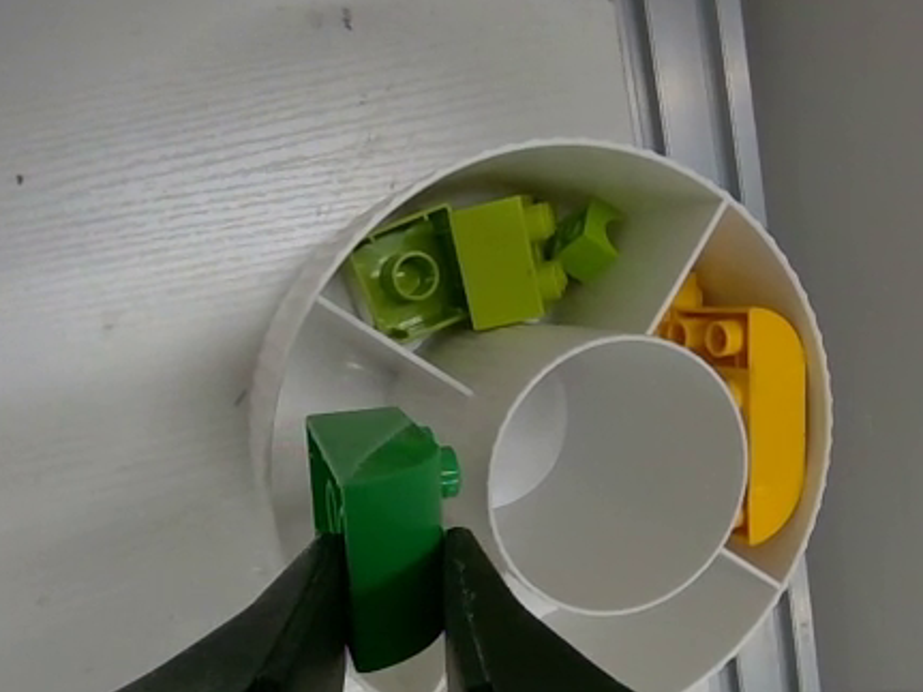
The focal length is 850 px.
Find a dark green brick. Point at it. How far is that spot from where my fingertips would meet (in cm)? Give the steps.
Where the fingertips would meet: pixel (396, 548), depth: about 14.9 cm
Dark green brick: pixel (382, 510), depth: about 13.3 cm
Forward = object depth - fingertip depth = 13.3 - 14.9 = -1.6 cm
Right of the fingertips: about -0.2 cm
Down from the fingertips: about -0.8 cm
Distance = sqrt(forward^2 + right^2 + down^2) = sqrt((-1.6)^2 + (-0.2)^2 + (-0.8)^2) = 1.8 cm
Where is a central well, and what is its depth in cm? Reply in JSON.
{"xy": [617, 476], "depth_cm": 23.8}
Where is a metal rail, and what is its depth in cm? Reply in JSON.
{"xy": [677, 26], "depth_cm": 31.2}
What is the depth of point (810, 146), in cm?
32.7
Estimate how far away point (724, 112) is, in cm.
32.4
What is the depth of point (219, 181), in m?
0.264
